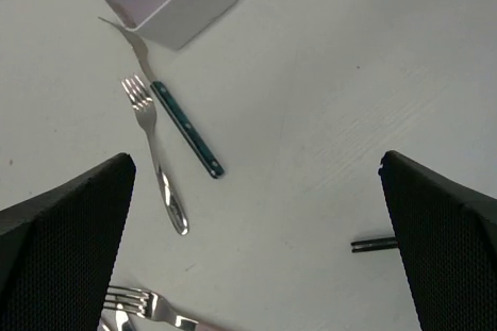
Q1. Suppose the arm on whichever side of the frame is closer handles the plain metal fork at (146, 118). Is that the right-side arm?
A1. No.

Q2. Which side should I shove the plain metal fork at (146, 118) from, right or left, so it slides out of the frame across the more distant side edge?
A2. Left.

